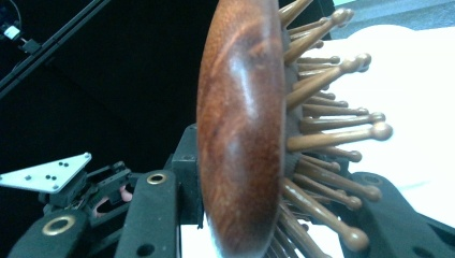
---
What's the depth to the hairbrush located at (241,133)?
approx. 5 centimetres
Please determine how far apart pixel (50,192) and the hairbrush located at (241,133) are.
approx. 32 centimetres
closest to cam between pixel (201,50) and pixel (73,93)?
pixel (73,93)
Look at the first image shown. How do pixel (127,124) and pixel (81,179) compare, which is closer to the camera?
pixel (81,179)
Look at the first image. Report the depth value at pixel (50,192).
approx. 28 centimetres
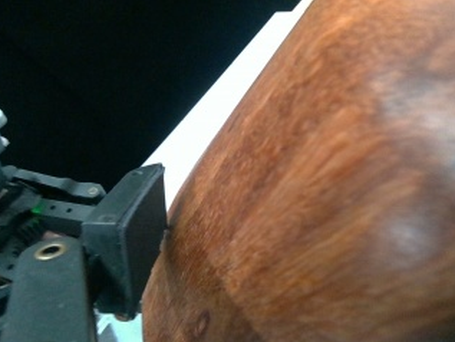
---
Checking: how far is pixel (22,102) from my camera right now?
approx. 99 centimetres
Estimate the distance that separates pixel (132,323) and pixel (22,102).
approx. 93 centimetres
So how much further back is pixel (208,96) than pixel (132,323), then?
approx. 18 centimetres
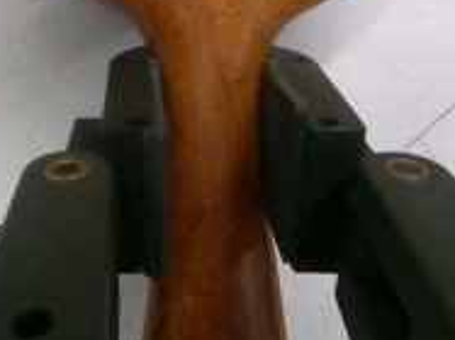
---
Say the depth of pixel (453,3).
approx. 16 centimetres
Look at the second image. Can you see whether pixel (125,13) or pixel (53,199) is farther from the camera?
pixel (125,13)
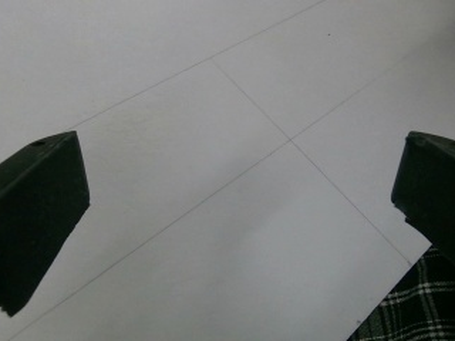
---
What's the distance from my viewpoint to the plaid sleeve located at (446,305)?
approx. 17 centimetres
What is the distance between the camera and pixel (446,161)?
approx. 7 centimetres
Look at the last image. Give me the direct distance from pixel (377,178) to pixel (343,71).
approx. 10 centimetres
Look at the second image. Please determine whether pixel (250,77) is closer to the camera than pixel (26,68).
yes
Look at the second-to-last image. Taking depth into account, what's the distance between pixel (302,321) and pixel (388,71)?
approx. 7 centimetres
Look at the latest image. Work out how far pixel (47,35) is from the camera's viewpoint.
approx. 23 centimetres
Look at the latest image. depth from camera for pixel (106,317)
approx. 16 centimetres
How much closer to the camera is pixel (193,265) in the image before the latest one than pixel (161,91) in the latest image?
14 centimetres
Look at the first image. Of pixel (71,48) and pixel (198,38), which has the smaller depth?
pixel (71,48)
